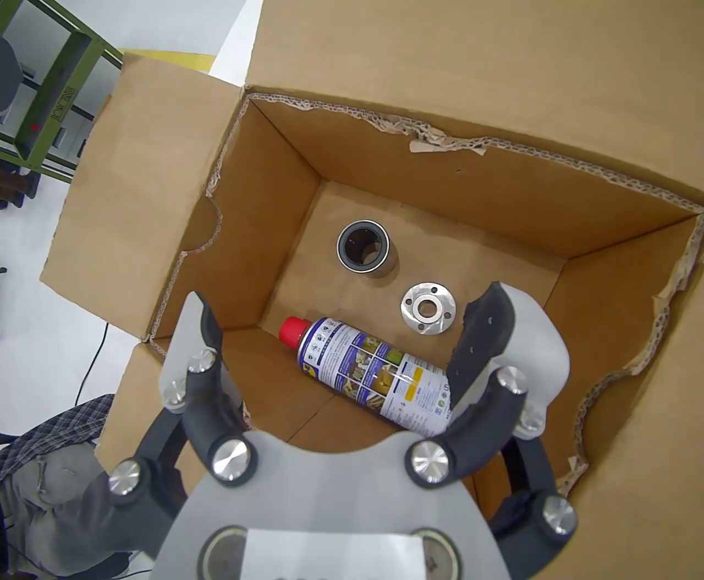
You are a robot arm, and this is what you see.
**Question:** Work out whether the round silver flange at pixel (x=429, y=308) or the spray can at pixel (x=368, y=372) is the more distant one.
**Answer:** round silver flange

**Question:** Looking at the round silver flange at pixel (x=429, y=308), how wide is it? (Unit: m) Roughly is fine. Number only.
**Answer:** 0.06

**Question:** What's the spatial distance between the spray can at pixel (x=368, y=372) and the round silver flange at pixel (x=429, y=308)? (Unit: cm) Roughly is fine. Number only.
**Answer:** 10

